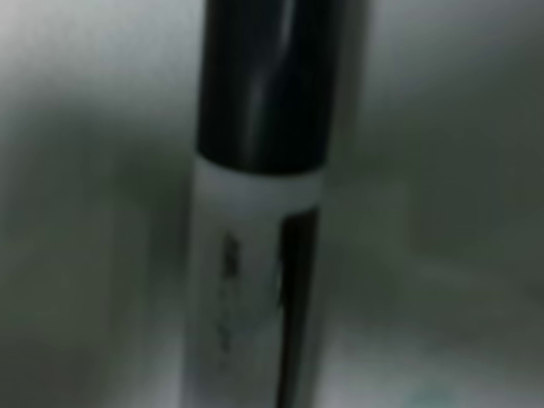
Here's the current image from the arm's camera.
How far apart, point to point, are the surface at (71, 378) and the surface at (193, 29)? Report lengths in inches. Roughly is fine. Reply in plain English.
Answer:
2 inches
Depth reading at the surface at (233, 336)? Report lengths in inches. Roughly is fine. Reply in plain English.
Answer:
Approximately 4 inches.
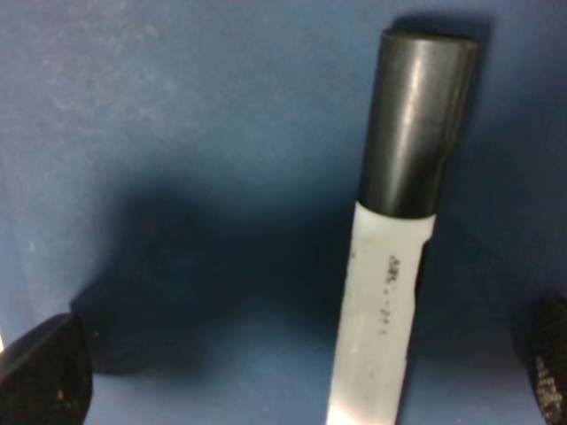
How far apart, point to point, are the surface at (399, 170) and the surface at (441, 244)? Report lengths in inches. Roughly is fine. Reply in plain English.
Answer:
1 inch
Depth reading at the surface at (269, 382)? Report lengths in inches. Roughly is fine. Reply in plain English.
Answer:
Approximately 5 inches.
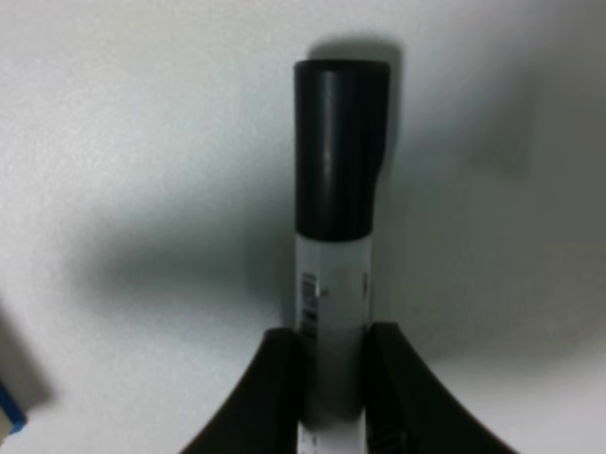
How far apart, point to point, are the surface at (183, 356) and the surface at (530, 77)? Report lengths in inches. Roughly is fine. Reply in plain English.
Answer:
3 inches
Depth reading at the surface at (373, 101)? Report lengths in inches. Roughly is fine. Reply in plain English.
Answer:
Approximately 4 inches.
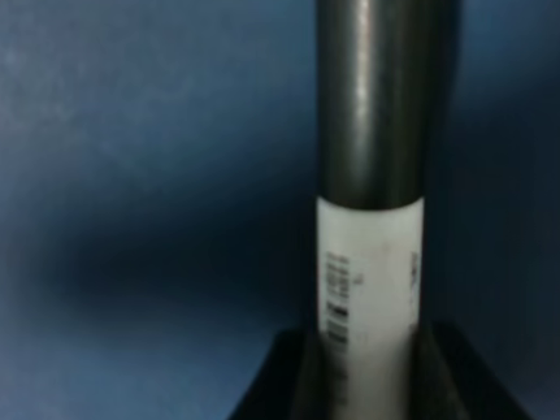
How far apart, point to point, are the surface at (434, 394) and the surface at (5, 25)? Report lengths in inches. Roughly is fine. Reply in plain English.
Answer:
3 inches
Depth reading at the surface at (399, 42)? Report lengths in inches. Roughly is fine. Reply in plain English.
Answer:
Approximately 4 inches.
